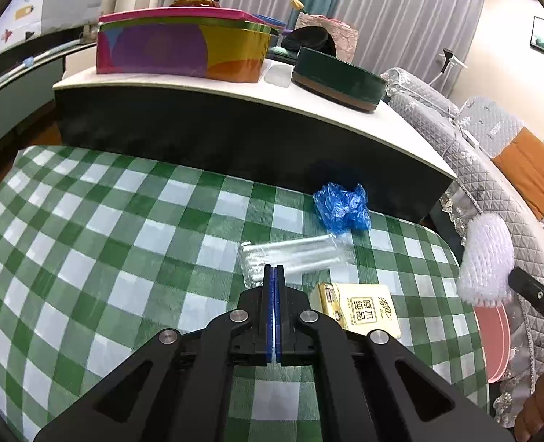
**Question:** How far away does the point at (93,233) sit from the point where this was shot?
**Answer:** The camera is 16.1 cm from the point at (93,233).

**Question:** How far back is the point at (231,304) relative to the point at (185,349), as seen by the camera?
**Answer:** Around 9.5 cm deeper.

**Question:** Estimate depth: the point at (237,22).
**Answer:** It's roughly 16.0 cm from the lens.

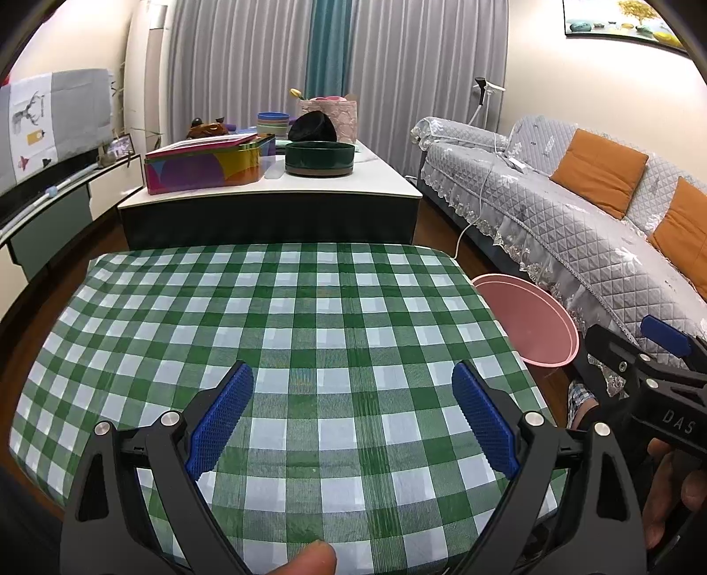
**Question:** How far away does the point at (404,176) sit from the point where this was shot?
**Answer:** The camera is 225.6 cm from the point at (404,176).

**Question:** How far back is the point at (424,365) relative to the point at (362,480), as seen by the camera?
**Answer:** Around 10.2 cm deeper.

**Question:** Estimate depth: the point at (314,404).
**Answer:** It's roughly 23.3 cm from the lens.

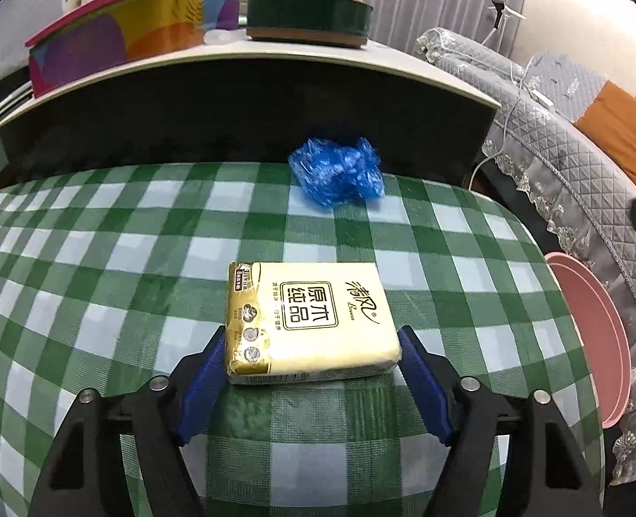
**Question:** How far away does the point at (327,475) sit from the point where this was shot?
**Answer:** The camera is 8.8 cm from the point at (327,475).

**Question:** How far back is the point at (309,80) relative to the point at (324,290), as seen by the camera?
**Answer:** Around 4.9 cm deeper.

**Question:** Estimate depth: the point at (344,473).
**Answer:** It's roughly 8.9 cm from the lens.

